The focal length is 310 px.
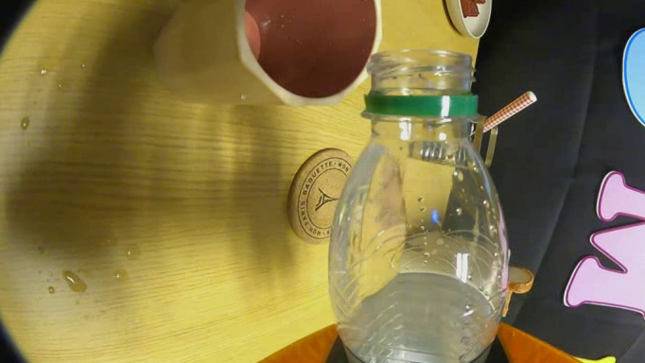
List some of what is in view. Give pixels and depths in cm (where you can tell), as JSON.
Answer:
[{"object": "striped straw-like stick", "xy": [509, 112], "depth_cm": 29.9}, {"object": "clear plastic bottle", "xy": [418, 242]}, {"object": "cream cup", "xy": [280, 29], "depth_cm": 17.8}, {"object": "round cork coaster", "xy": [316, 195], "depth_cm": 27.9}, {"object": "wooden table", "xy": [118, 223]}]

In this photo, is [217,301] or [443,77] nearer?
[443,77]

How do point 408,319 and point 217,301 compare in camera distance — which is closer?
point 408,319

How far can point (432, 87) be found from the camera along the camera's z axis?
80 mm

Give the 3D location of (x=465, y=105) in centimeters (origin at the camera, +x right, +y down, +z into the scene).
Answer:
(3.9, -2.6, 7.9)

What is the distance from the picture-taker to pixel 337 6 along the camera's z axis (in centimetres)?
14.8

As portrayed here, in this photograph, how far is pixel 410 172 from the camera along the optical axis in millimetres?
84

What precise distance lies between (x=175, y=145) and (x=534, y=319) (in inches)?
30.02

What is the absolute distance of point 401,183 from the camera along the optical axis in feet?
0.28

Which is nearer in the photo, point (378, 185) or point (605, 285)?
point (378, 185)

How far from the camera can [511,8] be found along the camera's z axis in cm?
52.0

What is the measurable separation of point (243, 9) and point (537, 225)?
656 mm

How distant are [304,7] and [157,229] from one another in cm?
17.6

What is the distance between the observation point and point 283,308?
269 mm

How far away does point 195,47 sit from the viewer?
111 mm

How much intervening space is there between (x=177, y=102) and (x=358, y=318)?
0.569ft

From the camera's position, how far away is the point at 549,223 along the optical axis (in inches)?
19.65

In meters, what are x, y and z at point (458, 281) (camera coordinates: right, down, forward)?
(0.038, 0.034, 0.080)
